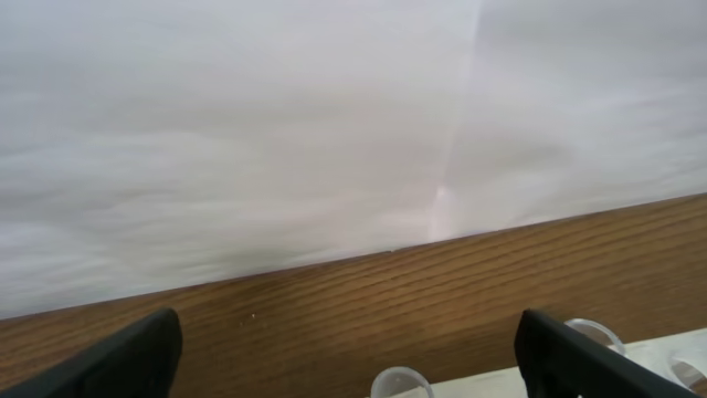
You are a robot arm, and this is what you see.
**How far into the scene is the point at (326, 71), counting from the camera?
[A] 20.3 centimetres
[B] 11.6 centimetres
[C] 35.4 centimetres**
A

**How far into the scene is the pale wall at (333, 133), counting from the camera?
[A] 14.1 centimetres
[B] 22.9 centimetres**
B

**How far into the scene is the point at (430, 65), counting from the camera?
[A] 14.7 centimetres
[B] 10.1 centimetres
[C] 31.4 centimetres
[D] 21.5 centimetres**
D

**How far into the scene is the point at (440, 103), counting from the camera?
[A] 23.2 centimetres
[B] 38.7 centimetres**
A

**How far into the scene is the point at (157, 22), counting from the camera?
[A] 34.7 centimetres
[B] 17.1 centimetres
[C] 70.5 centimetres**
B

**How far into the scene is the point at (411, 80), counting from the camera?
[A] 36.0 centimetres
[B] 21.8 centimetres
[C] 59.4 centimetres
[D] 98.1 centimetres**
B

